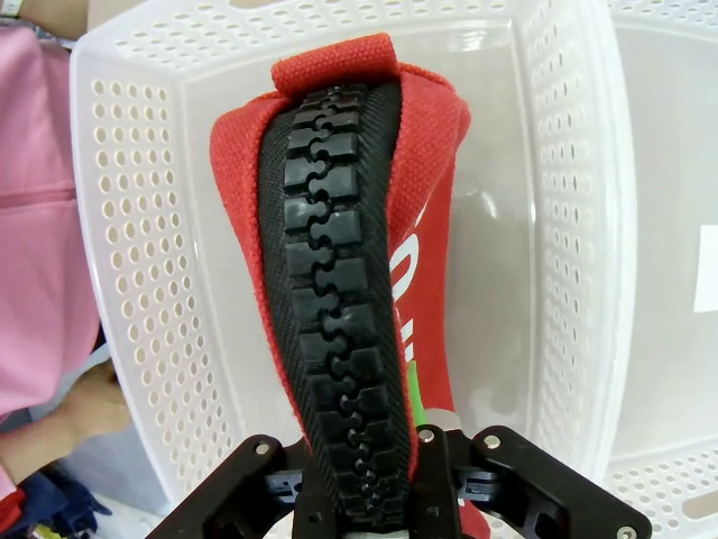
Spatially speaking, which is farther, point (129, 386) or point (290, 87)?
point (129, 386)

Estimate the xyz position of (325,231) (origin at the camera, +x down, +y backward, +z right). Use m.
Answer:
(-0.007, -0.061, -0.005)

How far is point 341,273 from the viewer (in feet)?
0.202

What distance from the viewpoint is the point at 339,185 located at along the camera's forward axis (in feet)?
0.201

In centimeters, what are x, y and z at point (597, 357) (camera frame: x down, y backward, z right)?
(3.0, -12.9, 8.7)

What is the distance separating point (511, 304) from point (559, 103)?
10.3cm

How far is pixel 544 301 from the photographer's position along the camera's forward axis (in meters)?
0.191

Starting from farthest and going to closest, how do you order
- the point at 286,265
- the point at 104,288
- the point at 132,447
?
the point at 132,447, the point at 104,288, the point at 286,265

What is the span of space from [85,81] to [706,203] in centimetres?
32.0

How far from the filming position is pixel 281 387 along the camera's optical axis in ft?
0.770

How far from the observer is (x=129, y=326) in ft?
0.576

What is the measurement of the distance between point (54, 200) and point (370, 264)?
0.328m

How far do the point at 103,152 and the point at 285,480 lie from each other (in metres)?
0.162

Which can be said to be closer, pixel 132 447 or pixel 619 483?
pixel 619 483

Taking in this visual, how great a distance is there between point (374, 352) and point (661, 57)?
0.715 ft

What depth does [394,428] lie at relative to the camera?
0.070m

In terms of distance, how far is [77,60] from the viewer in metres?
0.134

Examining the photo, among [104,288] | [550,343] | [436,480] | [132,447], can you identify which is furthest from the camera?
[132,447]

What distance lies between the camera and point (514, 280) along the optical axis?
0.645 feet

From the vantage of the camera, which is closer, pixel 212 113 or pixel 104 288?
pixel 104 288

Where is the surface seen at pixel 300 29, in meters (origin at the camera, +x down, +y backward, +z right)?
(-0.120, -0.172, -0.029)

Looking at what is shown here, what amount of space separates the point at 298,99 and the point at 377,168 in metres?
0.033

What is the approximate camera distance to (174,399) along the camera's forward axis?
0.657 feet
